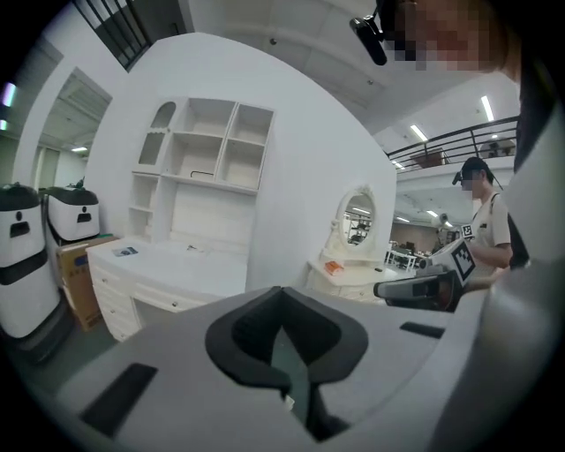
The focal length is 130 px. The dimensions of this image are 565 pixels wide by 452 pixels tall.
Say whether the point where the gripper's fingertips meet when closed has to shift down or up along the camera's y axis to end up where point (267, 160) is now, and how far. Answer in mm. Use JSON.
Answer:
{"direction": "up", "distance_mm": 593}

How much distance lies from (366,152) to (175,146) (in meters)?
1.855

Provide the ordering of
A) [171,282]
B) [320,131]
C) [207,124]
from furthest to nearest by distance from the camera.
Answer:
[320,131]
[207,124]
[171,282]

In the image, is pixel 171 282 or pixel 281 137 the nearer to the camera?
pixel 171 282

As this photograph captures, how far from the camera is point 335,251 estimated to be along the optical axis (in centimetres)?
121.6

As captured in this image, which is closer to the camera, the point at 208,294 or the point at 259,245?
the point at 208,294

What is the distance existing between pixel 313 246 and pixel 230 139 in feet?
3.618

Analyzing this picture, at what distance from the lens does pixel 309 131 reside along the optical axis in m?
1.103

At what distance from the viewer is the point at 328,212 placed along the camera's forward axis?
4.008ft

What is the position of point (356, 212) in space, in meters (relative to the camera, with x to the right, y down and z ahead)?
(0.808, -0.129, 1.336)

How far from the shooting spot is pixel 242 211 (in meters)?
1.058

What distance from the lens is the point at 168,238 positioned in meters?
0.904

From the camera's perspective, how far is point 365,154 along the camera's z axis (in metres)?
1.269

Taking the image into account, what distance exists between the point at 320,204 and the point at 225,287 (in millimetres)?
1011

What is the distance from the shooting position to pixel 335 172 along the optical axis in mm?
1201

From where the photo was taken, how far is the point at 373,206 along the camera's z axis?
1.291 m

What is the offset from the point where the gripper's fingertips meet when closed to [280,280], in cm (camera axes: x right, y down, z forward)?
(-2.2, 46.7, 106.6)

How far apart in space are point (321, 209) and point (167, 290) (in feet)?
4.063

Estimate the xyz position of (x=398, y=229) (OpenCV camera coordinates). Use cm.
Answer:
(406.7, 20.4, 377.0)

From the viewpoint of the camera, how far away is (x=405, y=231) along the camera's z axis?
3.648 meters

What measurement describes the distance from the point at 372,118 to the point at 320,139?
15.038 feet

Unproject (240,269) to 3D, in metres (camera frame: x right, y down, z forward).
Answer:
(-0.255, 0.282, 0.779)

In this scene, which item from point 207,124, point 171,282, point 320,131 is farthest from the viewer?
point 320,131

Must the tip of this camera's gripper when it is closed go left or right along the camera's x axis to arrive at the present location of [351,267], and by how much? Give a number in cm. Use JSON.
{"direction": "right", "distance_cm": 64.1}

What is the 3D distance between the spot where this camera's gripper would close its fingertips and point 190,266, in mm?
773

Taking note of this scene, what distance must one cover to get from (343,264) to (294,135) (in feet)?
4.177

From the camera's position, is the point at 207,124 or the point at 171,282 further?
the point at 207,124
